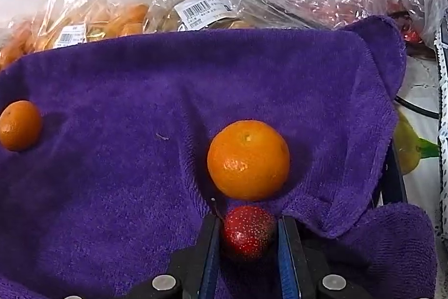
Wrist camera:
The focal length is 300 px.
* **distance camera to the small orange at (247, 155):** 5.3 inches.
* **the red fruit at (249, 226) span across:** 0.7 inches.
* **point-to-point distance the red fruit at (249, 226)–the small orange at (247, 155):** 1.4 inches.
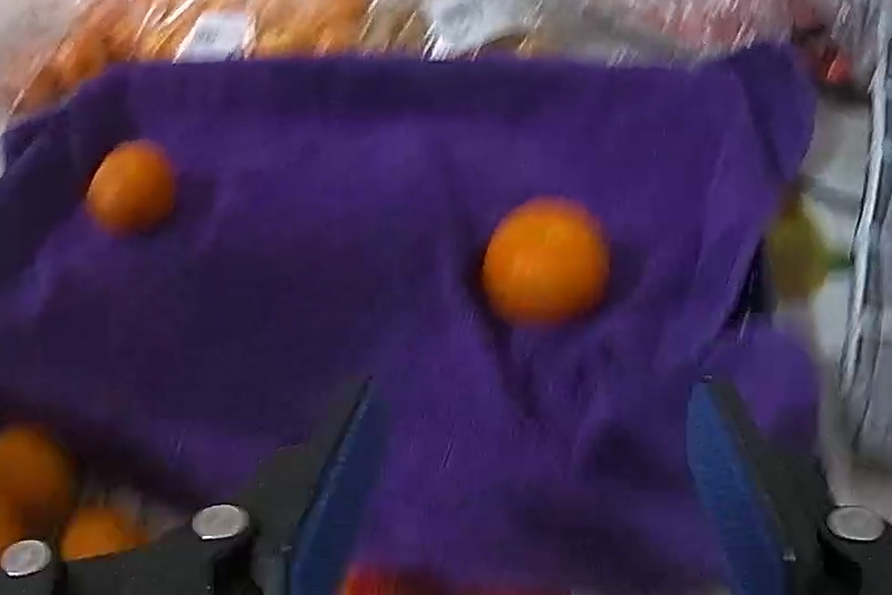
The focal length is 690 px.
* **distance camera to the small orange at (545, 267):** 8.3 inches.
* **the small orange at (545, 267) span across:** 1.6 inches.
